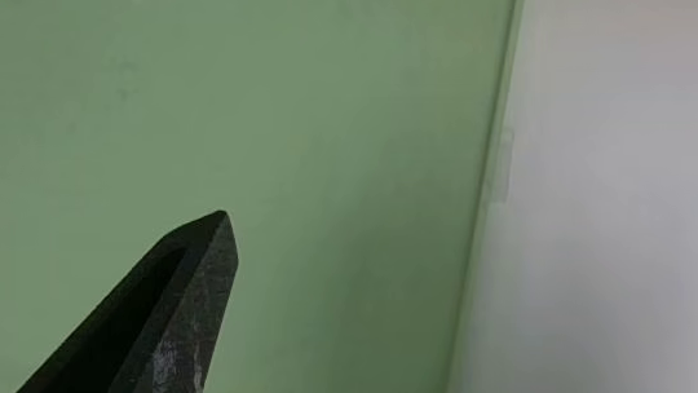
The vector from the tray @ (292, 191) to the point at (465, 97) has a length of 7.7 cm.
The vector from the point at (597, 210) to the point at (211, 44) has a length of 17.9 cm.
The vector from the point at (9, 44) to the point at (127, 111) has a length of 7.3 cm.
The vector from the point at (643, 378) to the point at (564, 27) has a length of 14.4 cm.
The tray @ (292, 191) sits 33.7 cm from the camera.
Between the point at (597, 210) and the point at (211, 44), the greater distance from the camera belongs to the point at (211, 44).
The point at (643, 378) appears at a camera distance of 27.1 cm.
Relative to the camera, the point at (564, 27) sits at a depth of 33.4 cm.
